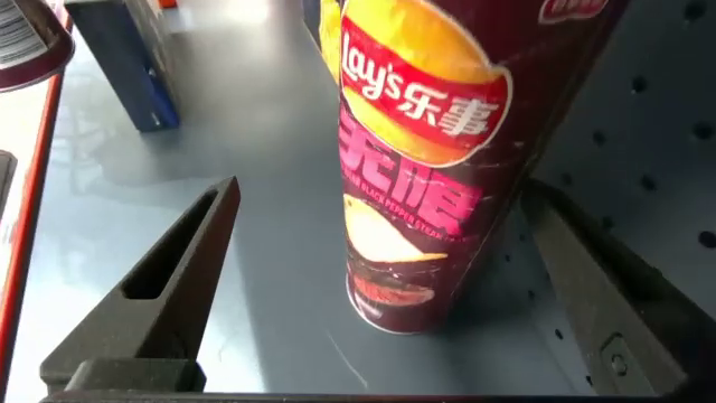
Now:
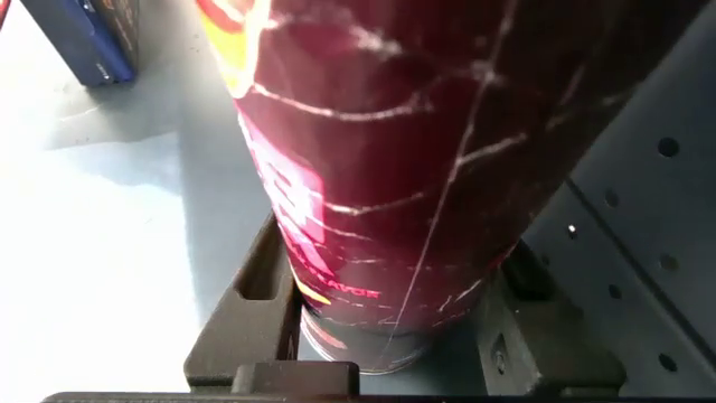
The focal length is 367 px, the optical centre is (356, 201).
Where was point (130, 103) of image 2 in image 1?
[177, 143]
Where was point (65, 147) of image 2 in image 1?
[127, 182]
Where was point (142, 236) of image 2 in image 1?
hidden
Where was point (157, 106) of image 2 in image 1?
[199, 147]
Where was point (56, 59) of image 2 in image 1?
[110, 108]
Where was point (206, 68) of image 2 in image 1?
[237, 114]
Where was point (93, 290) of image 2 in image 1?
hidden
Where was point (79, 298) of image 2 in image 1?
hidden
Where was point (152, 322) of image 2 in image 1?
[213, 320]
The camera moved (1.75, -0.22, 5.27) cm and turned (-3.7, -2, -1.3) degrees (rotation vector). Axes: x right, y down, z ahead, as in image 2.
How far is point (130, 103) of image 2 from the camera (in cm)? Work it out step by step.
In image 1: (177, 143)
Lens distortion: small
Corrected for the turn = (177, 143) rotated by (3.7, 2, 1.3) degrees = (192, 116)
Parallax in x = 192 − 130 = 62 px
Pixels from centre = 192 − 356 = -164 px
Depth = (focal length × move right − pixels from centre × move ahead) ÷ parallax = (367 × 1.75 − (-164) × 5.27) ÷ 62 = (642.25 − (-864.28)) ÷ 62 = 1506.53 ÷ 62 = 24.3 cm
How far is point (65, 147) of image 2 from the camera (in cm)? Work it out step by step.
In image 1: (127, 182)
Lens distortion: small
Corrected for the turn = (127, 182) rotated by (3.7, 2, 1.3) degrees = (144, 154)
Parallax in x = 144 − 65 = 79 px
Pixels from centre = 144 − 356 = -212 px
Depth = (focal length × move right − pixels from centre × move ahead) ÷ parallax = (367 × 1.75 − (-212) × 5.27) ÷ 79 = (642.25 − (-1117.24)) ÷ 79 = 1759.49 ÷ 79 = 22.3 cm
